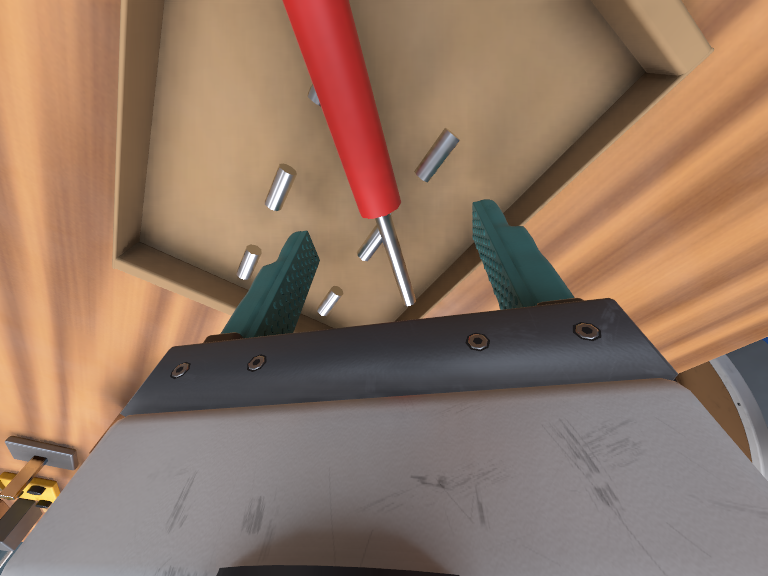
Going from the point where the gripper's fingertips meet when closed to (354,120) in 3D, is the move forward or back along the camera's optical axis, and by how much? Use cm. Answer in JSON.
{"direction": "back", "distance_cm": 4.9}

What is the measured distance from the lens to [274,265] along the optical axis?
0.126m

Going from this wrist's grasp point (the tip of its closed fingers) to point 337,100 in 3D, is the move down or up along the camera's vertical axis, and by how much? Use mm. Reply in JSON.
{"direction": "up", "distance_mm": 35}

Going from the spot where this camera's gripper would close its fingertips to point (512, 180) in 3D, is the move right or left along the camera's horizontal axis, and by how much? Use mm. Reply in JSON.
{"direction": "right", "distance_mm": 65}

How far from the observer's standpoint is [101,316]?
237 mm

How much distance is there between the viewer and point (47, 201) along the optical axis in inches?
6.76

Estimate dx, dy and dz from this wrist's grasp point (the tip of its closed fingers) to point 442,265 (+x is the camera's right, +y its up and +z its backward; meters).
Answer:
(0.035, -0.014, -0.038)

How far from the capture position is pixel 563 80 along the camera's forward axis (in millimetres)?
123

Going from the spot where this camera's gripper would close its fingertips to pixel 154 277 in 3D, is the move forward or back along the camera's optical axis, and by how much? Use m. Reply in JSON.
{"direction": "forward", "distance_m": 0.027}

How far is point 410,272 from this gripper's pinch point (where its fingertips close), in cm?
4.8

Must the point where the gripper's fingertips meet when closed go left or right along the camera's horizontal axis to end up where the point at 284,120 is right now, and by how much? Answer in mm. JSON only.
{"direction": "left", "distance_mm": 51}

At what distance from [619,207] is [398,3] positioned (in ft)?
0.494

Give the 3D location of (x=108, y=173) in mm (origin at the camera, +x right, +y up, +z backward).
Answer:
(-154, 64, -159)

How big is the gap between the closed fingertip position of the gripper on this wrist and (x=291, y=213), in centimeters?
6.2

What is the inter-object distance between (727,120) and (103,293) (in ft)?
1.290

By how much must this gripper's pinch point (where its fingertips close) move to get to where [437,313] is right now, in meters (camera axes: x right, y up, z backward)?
(0.038, -0.048, -0.069)

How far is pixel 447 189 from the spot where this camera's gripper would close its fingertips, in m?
0.041

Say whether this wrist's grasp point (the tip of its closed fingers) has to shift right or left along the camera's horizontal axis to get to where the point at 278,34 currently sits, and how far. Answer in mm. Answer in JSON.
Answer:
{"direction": "left", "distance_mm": 46}

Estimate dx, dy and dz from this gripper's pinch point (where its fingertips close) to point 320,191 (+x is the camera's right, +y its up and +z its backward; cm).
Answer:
(-3.8, 2.5, -0.9)

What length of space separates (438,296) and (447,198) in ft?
0.196
